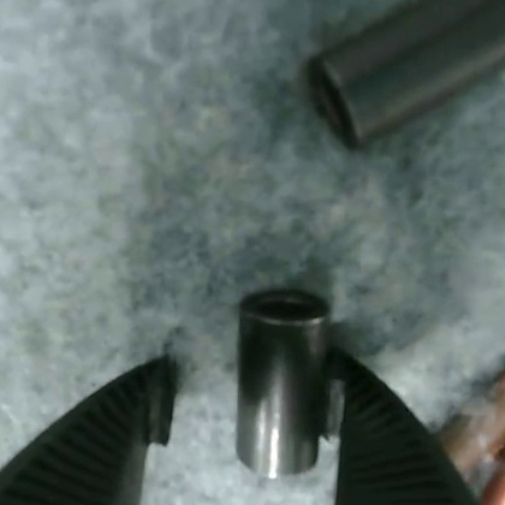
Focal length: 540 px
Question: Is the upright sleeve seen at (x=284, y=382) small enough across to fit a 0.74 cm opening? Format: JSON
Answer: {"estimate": false}

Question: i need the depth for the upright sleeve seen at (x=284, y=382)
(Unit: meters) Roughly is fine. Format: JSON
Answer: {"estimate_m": 0.11}

